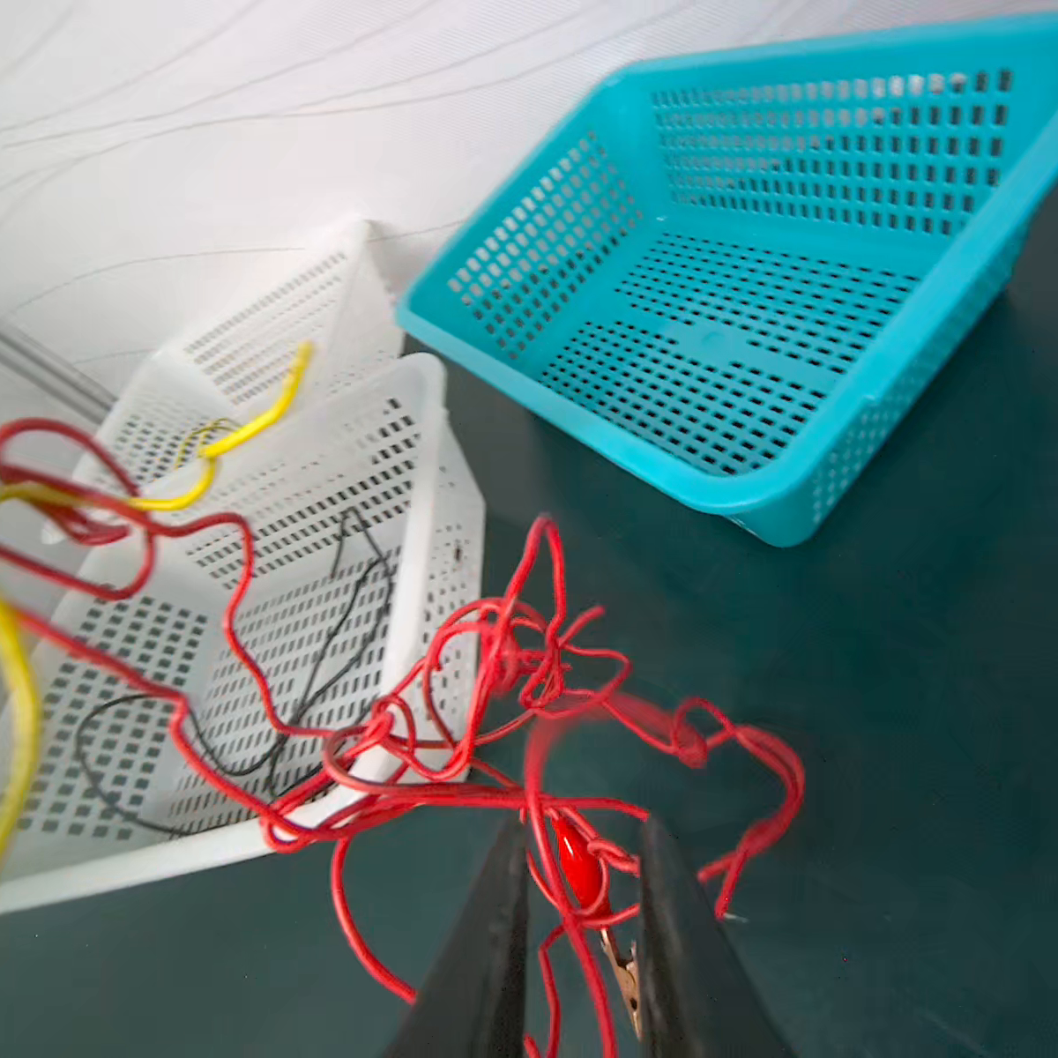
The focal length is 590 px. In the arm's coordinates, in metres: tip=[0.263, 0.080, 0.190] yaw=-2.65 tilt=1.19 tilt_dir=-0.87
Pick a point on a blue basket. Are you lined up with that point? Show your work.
Blue basket: pixel (719, 284)
Going straight down, the gripper lands at: (800, 956)
Offset right in the picture ≈ 0.028 m, after correcting for the viewing angle (in raw pixels, the point is left of the landing spot)
Offset up in the picture ≈ 0.383 m
Picture right, in the arm's axes = (cos(yaw), sin(yaw)) = (cos(-2.65), sin(-2.65)) = (-0.882, -0.472)
Picture up, in the arm's axes = (-sin(yaw), cos(yaw)) = (0.472, -0.882)
Move = offset right * picture right + offset up * picture up = 0.028 * (-0.882, -0.472) + 0.383 * (0.472, -0.882) = (0.156, -0.351) m
Goal = tip + move = (0.263, 0.080) + (0.156, -0.351) = (0.419, -0.271) m
Distance to move = sqrt(0.156^2 + (-0.351)^2) = 0.384 m
Lined up (within 0.02 m)? 0.384 >= 0.02, so no
